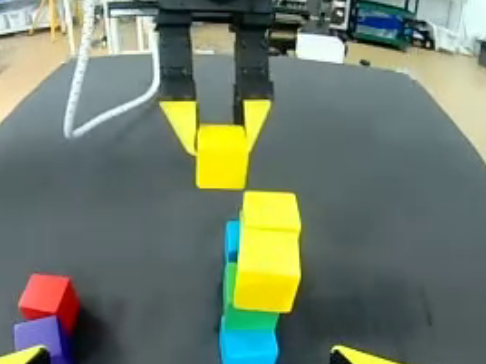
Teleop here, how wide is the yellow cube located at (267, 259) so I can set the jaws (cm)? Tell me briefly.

The yellow cube located at (267, 259) is approximately 2.9 cm in width.

